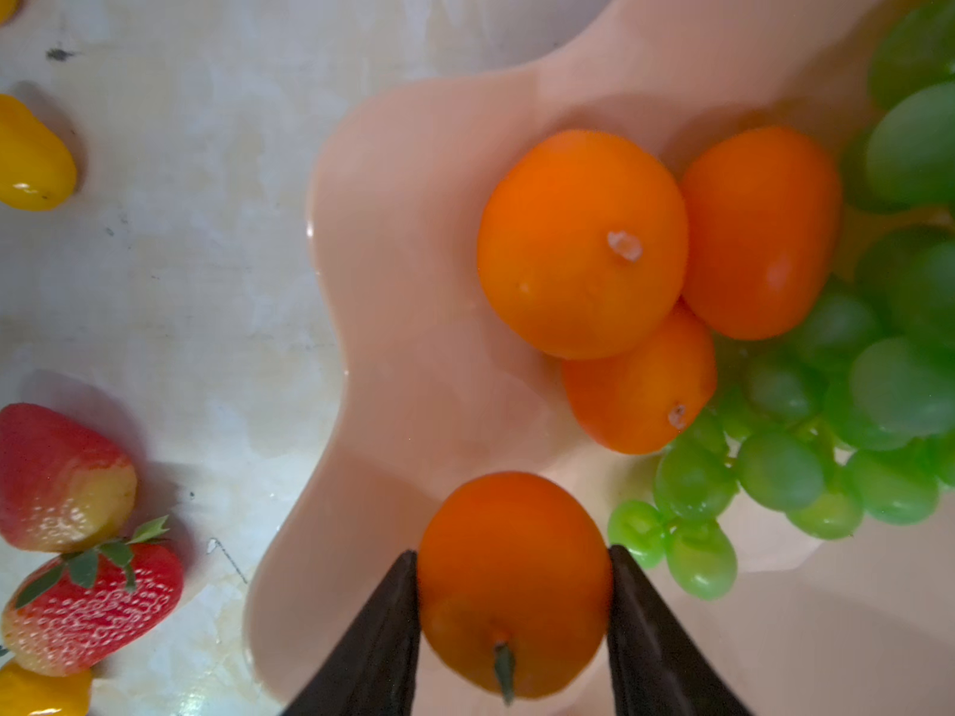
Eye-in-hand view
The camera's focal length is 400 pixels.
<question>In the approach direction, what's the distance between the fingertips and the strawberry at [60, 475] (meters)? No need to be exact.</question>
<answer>Around 0.04 m</answer>
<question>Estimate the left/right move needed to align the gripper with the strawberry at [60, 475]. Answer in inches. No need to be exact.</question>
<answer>Left 6 in</answer>
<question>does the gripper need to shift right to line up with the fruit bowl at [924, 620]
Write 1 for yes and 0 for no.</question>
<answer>1</answer>
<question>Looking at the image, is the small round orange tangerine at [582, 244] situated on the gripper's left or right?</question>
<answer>Right</answer>
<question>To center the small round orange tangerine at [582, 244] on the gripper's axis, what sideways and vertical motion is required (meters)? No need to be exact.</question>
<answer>Right 0.01 m; up 0.07 m</answer>
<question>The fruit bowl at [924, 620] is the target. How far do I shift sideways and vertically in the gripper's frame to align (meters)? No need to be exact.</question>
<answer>Right 0.13 m; down 0.04 m</answer>
